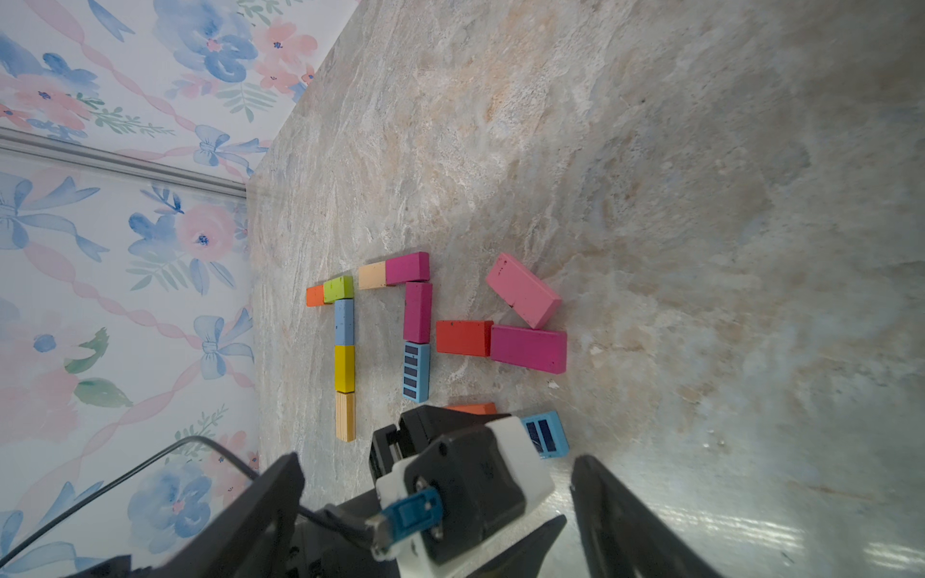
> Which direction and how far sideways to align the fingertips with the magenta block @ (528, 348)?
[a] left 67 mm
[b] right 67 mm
[b]
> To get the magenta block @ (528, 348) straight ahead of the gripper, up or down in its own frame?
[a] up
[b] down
[b]
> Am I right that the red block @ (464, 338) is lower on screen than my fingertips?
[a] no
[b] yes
[a]
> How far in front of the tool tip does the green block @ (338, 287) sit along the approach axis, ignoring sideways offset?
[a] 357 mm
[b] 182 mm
[a]
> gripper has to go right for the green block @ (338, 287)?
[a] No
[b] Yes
[a]
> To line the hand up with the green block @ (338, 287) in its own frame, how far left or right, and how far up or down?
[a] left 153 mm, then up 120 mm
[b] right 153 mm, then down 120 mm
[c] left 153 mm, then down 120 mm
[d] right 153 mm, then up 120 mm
[c]
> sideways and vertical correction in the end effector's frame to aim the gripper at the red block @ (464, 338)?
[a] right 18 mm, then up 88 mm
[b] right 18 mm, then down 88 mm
[b]
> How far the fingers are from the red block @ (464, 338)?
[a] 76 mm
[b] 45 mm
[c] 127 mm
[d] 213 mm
[d]
